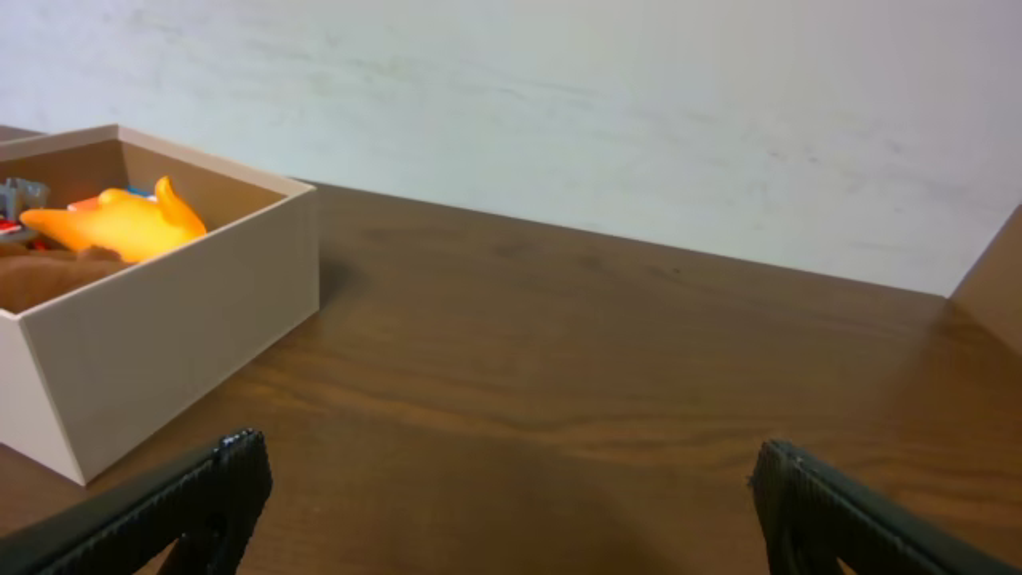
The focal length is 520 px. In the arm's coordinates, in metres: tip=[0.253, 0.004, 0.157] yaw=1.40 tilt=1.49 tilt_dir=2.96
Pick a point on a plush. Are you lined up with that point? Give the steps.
Plush: at (40, 273)
Where the gripper would land if lowered straight down: below the picture
Error right in the picture ≈ -0.235 m
Error up in the picture ≈ 0.166 m
Picture right, in the arm's axes = (cos(yaw), sin(yaw)) = (cos(1.40), sin(1.40)) = (0.170, 0.985)
Picture up, in the arm's axes = (-sin(yaw), cos(yaw)) = (-0.985, 0.170)
Move = error right * picture right + error up * picture up = -0.235 * (0.170, 0.985) + 0.166 * (-0.985, 0.170) = (-0.203, -0.203) m
Goal = tip + move = (0.253, 0.004) + (-0.203, -0.203) = (0.050, -0.199) m
Distance to move = sqrt((-0.203)^2 + (-0.203)^2) = 0.287 m
Lined up (within 0.02 m)? 0.287 >= 0.02, so no
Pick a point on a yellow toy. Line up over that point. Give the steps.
Yellow toy: at (136, 226)
Where the gripper would land if lowered straight down: below the picture
Error right in the picture ≈ -0.238 m
Error up in the picture ≈ 0.247 m
Picture right, in the arm's axes = (cos(yaw), sin(yaw)) = (cos(1.40), sin(1.40)) = (0.170, 0.985)
Picture up, in the arm's axes = (-sin(yaw), cos(yaw)) = (-0.985, 0.170)
Move = error right * picture right + error up * picture up = -0.238 * (0.170, 0.985) + 0.247 * (-0.985, 0.170) = (-0.284, -0.192) m
Goal = tip + move = (0.253, 0.004) + (-0.284, -0.192) = (-0.031, -0.188) m
Distance to move = sqrt((-0.284)^2 + (-0.192)^2) = 0.343 m
Lined up to begin with (within 0.02 m)? 0.343 >= 0.02, so no
